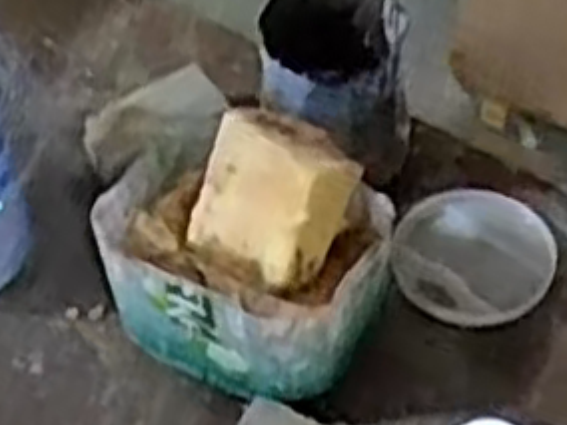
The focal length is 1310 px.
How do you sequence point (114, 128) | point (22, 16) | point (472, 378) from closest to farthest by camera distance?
1. point (472, 378)
2. point (114, 128)
3. point (22, 16)

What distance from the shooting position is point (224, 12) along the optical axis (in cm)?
193.5

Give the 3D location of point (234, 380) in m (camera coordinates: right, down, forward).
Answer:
(-0.018, 0.062, 0.481)

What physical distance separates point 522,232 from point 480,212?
1.9cm

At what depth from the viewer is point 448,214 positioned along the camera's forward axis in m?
0.55

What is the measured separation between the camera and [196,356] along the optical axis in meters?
0.48

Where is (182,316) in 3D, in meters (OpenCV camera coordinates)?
(-0.036, 0.037, 0.470)

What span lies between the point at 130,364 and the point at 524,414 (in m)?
0.15

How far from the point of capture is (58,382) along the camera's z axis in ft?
1.69

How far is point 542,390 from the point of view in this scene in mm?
506

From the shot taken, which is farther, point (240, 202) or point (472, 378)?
point (472, 378)

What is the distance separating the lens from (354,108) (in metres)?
0.52

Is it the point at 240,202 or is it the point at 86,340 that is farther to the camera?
the point at 86,340

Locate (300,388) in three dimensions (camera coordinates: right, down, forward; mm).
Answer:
(6, 64, 472)

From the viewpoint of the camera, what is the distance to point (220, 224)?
46.9 cm

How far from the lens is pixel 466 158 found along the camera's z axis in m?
0.58

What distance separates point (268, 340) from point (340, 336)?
2.7 centimetres

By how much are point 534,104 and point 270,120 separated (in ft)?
3.73

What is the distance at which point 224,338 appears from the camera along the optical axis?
18.27 inches

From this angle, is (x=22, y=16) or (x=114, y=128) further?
(x=22, y=16)

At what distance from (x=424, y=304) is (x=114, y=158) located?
14.9 cm

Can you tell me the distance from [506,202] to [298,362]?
0.454 ft

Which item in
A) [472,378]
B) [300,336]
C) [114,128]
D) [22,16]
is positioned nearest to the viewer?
[300,336]
